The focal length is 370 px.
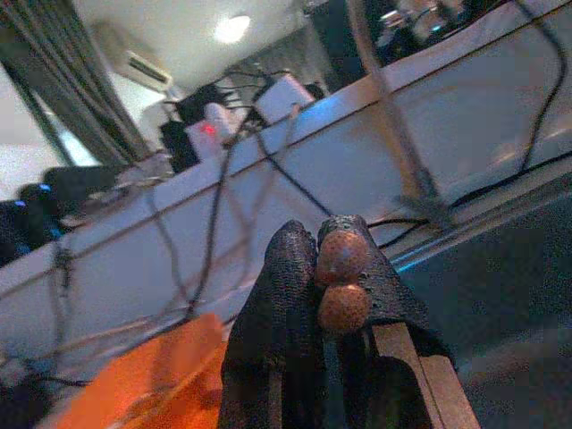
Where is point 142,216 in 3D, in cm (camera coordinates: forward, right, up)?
(52.3, -21.1, -0.3)

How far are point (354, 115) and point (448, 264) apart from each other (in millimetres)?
228

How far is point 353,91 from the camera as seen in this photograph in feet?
1.575

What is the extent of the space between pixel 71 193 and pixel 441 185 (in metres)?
0.583

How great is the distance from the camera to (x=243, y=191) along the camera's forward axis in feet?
1.696

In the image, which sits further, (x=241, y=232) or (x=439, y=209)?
(x=241, y=232)

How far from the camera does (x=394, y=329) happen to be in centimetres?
6.3

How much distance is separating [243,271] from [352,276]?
500 mm

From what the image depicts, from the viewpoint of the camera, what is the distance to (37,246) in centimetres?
62.0

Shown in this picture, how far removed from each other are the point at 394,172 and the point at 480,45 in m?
0.195

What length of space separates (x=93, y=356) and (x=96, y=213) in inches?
9.55

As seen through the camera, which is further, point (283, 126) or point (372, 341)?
point (283, 126)

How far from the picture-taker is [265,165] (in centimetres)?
50.8

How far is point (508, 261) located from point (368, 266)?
455 millimetres

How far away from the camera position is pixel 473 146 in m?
0.517

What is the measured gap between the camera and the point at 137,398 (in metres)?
0.406

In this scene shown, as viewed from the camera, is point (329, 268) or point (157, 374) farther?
point (157, 374)

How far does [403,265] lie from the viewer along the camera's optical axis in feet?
1.510

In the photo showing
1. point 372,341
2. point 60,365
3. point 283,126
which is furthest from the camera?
point 60,365

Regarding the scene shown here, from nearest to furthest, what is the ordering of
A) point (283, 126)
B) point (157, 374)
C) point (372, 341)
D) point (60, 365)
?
1. point (372, 341)
2. point (157, 374)
3. point (283, 126)
4. point (60, 365)

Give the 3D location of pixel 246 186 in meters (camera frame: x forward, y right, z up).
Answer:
(0.515, -0.060, 0.040)

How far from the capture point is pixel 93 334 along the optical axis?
571 mm

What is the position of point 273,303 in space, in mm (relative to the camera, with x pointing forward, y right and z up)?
(68, -3, -17)
